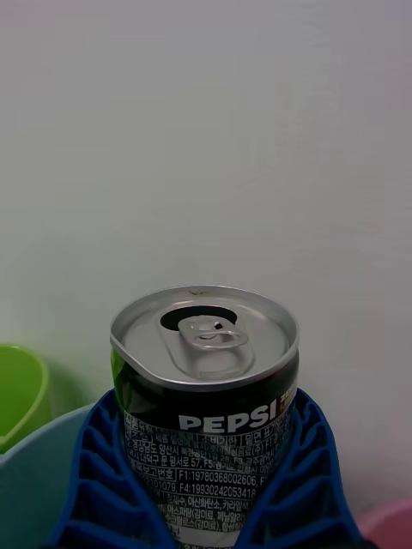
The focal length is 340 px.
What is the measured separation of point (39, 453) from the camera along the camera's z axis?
20.7cm

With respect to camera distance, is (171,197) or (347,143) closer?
(347,143)

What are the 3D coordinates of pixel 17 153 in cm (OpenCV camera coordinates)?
(-13.9, -9.3, 25.2)

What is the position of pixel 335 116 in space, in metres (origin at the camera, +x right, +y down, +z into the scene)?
(0.063, -0.076, 0.159)

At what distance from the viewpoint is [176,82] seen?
186 millimetres

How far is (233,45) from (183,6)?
34 mm

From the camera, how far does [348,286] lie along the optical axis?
0.18 m

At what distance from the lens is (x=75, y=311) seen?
0.28 m

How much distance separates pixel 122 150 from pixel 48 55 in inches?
3.09

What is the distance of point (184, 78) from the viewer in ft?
0.60

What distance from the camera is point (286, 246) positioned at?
0.19 m

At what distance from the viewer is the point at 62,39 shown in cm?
20.7

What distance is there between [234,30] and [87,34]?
0.307ft

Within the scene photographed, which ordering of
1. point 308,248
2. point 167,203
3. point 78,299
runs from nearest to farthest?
point 308,248 → point 167,203 → point 78,299

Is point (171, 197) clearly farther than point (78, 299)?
No

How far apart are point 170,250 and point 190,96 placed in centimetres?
9.2

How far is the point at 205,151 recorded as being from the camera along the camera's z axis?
0.627ft

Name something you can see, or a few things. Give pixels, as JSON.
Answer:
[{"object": "can", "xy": [207, 378]}]
